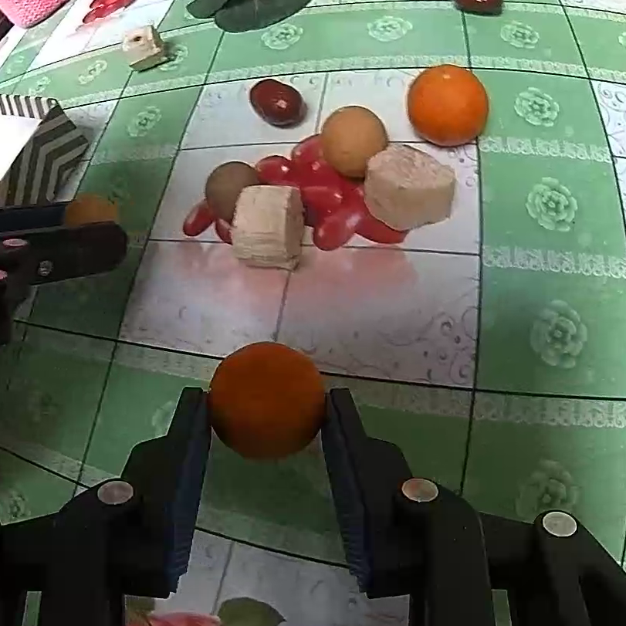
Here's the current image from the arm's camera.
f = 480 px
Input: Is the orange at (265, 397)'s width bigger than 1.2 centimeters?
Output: yes
